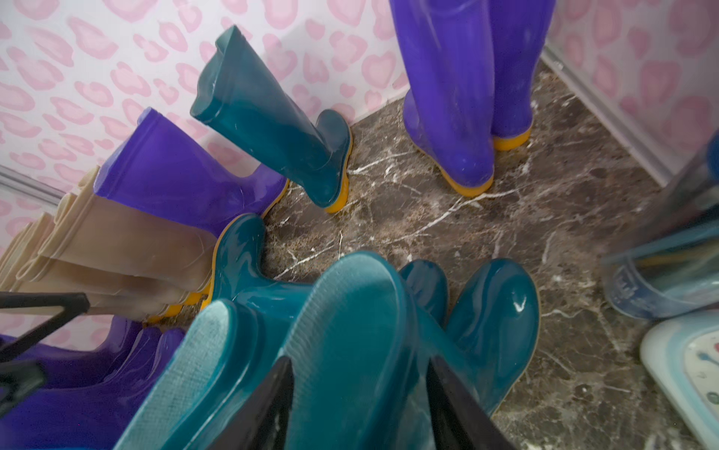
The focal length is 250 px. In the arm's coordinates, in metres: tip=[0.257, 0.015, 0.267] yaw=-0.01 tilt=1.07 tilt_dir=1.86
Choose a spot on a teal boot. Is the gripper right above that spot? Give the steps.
Teal boot: pixel (243, 105)
Spot straight below the gripper: (463, 379)
Gap right in the picture ≈ -0.166 m
Gap up in the picture ≈ 0.266 m
Picture right, in the arm's axes = (cos(yaw), sin(yaw)) = (cos(-0.01), sin(-0.01)) = (1.000, -0.010)
Picture up, in the arm's axes = (-sin(yaw), cos(yaw)) = (0.010, 1.000)
Move = gap right × picture right + gap up × picture up = -0.166 × (1.000, -0.010) + 0.266 × (0.010, 1.000) = (-0.163, 0.268) m
New position = tip + move = (0.257, 0.015) + (-0.163, 0.268) = (0.094, 0.283) m
Distance to move = √((-0.163)² + 0.268²) = 0.314 m
Lined up (within 0.02 m)? 0.314 ≥ 0.02, so no
